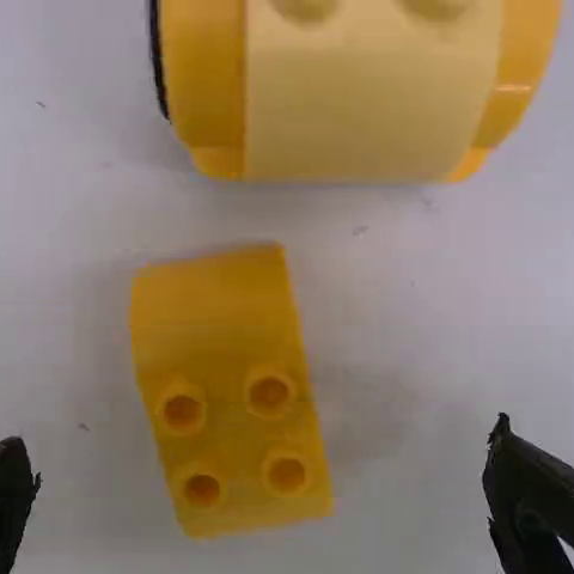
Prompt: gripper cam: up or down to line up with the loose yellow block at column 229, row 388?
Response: The answer is up.

